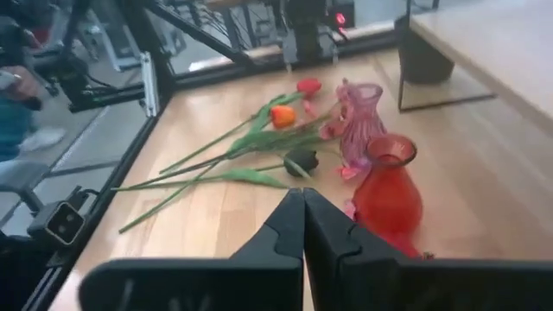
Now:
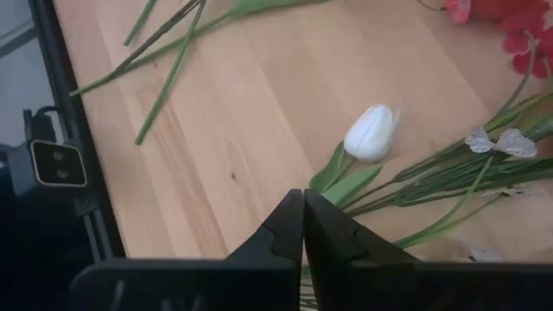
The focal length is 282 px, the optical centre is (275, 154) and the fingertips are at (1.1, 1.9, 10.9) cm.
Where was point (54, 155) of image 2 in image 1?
[67, 216]
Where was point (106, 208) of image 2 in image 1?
[65, 270]
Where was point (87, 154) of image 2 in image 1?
[88, 228]
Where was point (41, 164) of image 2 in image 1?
[55, 217]
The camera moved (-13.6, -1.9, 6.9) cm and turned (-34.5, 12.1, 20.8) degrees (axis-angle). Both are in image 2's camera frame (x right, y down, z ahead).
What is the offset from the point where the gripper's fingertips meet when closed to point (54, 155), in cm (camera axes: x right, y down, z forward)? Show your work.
Same point in image 1: (67, 216)
Lens distortion: small
With the camera's turn undone = (67, 216) rotated by (34.5, -12.1, -20.8) degrees = (-21, 136)
Disparity in x = -21 - 54 = -75 px
Pixels from centre = -21 - 275 = -296 px
Depth = (focal length * move right - pixels from centre * move ahead) / disparity = (282 * (-13.6) - (-296) * 6.9) / (-75) = (-3835.2 - (-2042.4)) / (-75) = -1792.8 / (-75) = 23.9 cm
Right of the camera ≈ -19.0 cm
Down from the camera ≈ 0.1 cm
From the fingertips = (right, down, depth) - fingertips = (-19.0, 0.1, 23.9) - (1.1, 1.9, 10.9) = (-20.1, -1.8, 13.0) cm
Between the fingers? no
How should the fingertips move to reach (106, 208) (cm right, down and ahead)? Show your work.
Same point in image 1: (65, 270)
Lens distortion: small
With the camera's turn undone = (65, 270) rotated by (34.5, -12.1, -20.8) degrees = (25, 181)
Disparity in x = 25 - 106 = -81 px
Pixels from centre = 25 - 275 = -250 px
Depth = (focal length * move right - pixels from centre * move ahead) / disparity = (282 * (-13.6) - (-250) * 6.9) / (-81) = (-3835.2 - (-1725)) / (-81) = -2110.2 / (-81) = 26.1 cm
Right of the camera = (x - centre x) * depth / focal length = (106 - 275) * 26.1 / 282 = -15.6 cm
Down from the camera = (y - centre y) * depth / focal length = (208 - 154) * 26.1 / 282 = 5.0 cm
From the fingertips = (right, down, depth) - fingertips = (-15.6, 5.0, 26.1) - (1.1, 1.9, 10.9) = (-16.7, 3.1, 15.2) cm
Between the fingers? no
